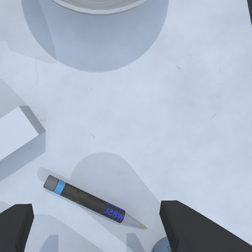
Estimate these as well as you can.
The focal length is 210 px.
The marker located at <89, 201> is how far from the camera? Answer: about 21.9 centimeters
the depth at point <89, 145>? Answer: about 22.7 centimeters
point <13, 127> further than 8 centimeters from cam
Yes or no? Answer: yes
What depth would a depth sensor at the camera report for point <168, 117>? Answer: about 24.0 centimeters
